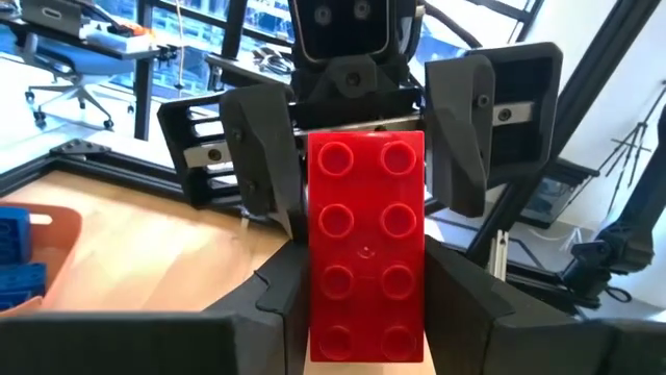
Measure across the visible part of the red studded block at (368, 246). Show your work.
True size: about 3.1 cm
Edges: (309, 246), (424, 246)
Apparent size = 424 - 309 = 115 px
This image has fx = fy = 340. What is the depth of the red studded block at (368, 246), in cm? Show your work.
Depth = focal length * true size / apparent size = 340 * 3.1 / 115 = 9.2 cm
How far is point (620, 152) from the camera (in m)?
3.057
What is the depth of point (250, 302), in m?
0.062
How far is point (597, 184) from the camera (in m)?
3.106
